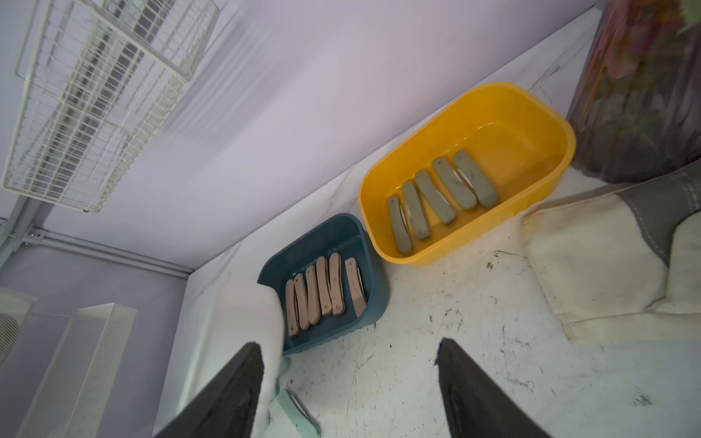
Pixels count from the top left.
Query: Which object, the yellow box at (474, 95) or the spot at pixel (595, 199), has more distance to the camera?
Result: yellow box at (474, 95)
Query: Please estimate how far the striped work glove at (607, 257) lies from the yellow box at (474, 95). [centimeters] Digits only.
Result: 22.7
Query: What is the depth value of the striped work glove at (607, 257) in centimeters? Digits only.
Result: 23.1
Query: From this vantage point, how far off is the blue box at (333, 220) in centimeters? Digits only.
Result: 41.7
